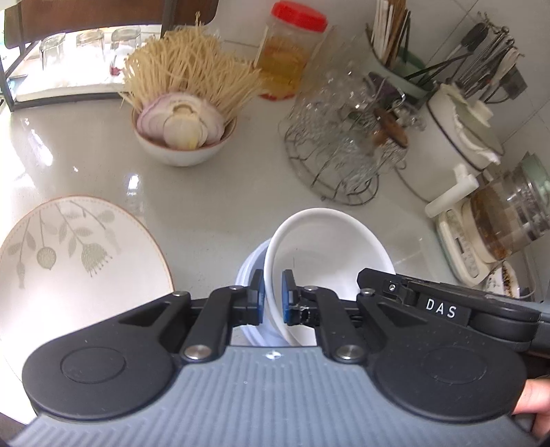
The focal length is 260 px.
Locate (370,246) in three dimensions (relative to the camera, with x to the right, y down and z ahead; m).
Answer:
(0.077, 0.024, 0.195)

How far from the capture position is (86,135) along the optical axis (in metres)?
0.265

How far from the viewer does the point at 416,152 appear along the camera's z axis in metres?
0.406

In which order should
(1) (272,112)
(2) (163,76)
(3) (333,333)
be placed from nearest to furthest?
(3) (333,333), (2) (163,76), (1) (272,112)

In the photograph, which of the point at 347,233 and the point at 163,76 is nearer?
the point at 347,233

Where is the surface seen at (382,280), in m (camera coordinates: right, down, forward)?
(0.077, 0.046, 0.168)

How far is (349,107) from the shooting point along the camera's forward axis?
0.892ft

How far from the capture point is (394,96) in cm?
32.4

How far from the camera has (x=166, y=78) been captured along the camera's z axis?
0.737 ft

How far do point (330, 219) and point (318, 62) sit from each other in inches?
13.67

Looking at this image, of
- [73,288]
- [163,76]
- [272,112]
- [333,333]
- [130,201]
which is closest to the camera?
[333,333]

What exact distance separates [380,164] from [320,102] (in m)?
0.107

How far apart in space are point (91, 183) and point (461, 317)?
13.82 inches

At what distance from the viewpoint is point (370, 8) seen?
0.339 m

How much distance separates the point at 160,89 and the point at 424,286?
0.284 metres

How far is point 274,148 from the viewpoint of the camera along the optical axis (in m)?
0.365

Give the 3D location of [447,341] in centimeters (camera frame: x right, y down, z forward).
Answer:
(5.0, 3.6, 5.6)

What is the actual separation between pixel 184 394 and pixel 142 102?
0.272m

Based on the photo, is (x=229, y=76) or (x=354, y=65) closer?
(x=229, y=76)

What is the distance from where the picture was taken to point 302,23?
0.308m

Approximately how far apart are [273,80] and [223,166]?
0.197 meters

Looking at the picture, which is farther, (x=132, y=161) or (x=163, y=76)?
(x=132, y=161)

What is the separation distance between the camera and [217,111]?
22.3cm
